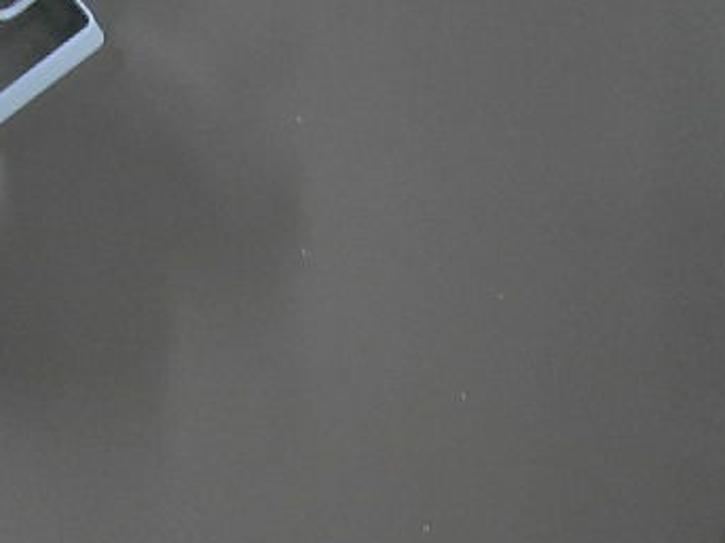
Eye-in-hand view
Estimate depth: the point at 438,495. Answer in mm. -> ~346 mm
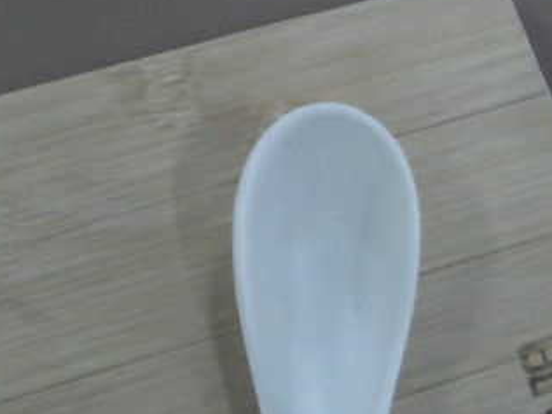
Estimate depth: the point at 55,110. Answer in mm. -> ~182 mm
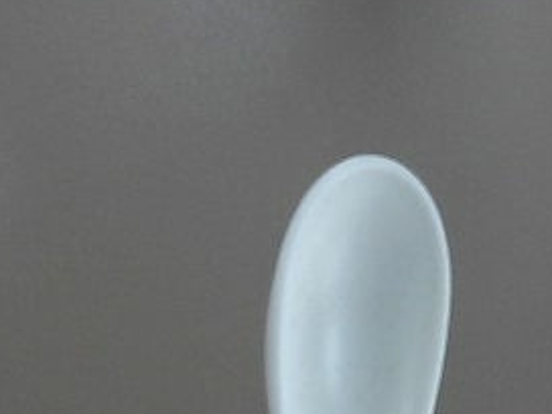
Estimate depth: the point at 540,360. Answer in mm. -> ~418 mm
